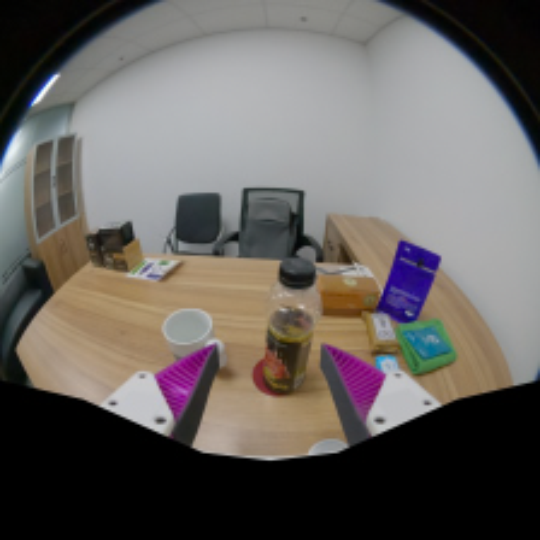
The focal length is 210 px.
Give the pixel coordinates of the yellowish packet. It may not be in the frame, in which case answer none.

(382, 333)

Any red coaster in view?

yes

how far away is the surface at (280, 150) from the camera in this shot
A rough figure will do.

Estimated at 149 centimeters.

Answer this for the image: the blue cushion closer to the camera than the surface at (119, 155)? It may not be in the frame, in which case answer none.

none

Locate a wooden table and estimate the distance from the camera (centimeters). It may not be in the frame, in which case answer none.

(121, 326), 41 centimeters

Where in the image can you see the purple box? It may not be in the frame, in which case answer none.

(411, 280)

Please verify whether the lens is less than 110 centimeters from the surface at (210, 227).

no

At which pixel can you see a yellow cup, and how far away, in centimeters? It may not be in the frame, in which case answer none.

none

